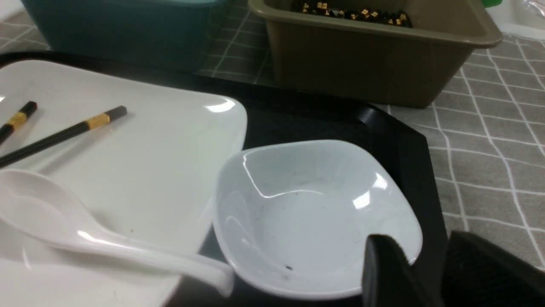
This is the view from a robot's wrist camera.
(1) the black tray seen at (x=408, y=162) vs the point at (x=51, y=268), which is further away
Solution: The black tray seen at (x=408, y=162) is further.
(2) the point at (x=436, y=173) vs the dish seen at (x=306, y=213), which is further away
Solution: The point at (x=436, y=173) is further.
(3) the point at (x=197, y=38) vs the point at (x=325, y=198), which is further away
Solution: The point at (x=197, y=38) is further.
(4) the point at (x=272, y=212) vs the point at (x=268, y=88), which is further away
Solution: The point at (x=268, y=88) is further.
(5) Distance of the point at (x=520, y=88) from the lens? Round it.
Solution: The camera is 48 cm from the point at (x=520, y=88).
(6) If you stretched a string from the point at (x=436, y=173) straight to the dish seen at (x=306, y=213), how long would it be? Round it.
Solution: About 13 cm.
